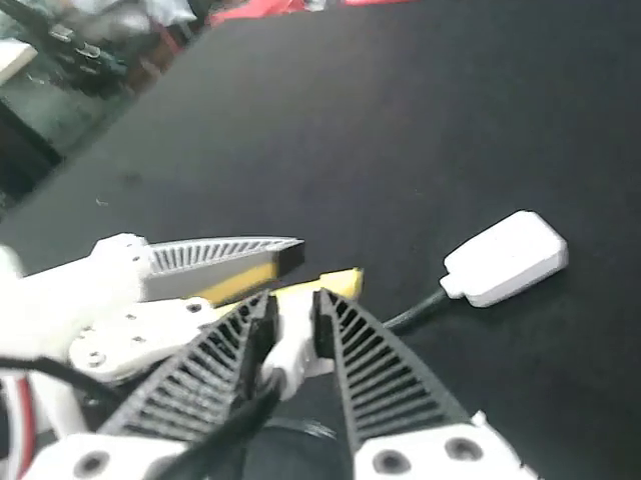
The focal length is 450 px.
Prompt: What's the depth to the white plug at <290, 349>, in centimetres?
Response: Approximately 11.4cm.

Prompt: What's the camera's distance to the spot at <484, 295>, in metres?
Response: Approximately 0.239m.

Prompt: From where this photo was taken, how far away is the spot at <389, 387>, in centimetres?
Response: Approximately 9.0cm.

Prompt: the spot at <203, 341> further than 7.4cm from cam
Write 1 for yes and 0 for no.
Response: 1

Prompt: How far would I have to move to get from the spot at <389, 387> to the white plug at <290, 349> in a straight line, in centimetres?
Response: Approximately 3.2cm.

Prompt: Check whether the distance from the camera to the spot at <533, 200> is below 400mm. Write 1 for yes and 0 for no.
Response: 1

